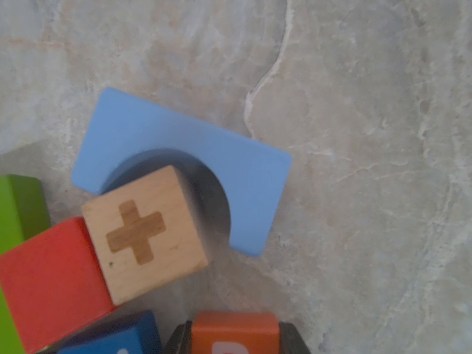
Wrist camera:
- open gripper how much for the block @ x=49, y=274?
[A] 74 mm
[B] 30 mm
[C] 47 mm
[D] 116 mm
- [B] 30 mm
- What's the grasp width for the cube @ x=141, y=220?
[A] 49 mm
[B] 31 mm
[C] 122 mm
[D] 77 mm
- [B] 31 mm
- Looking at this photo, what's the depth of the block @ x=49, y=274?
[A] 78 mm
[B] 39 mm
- [A] 78 mm
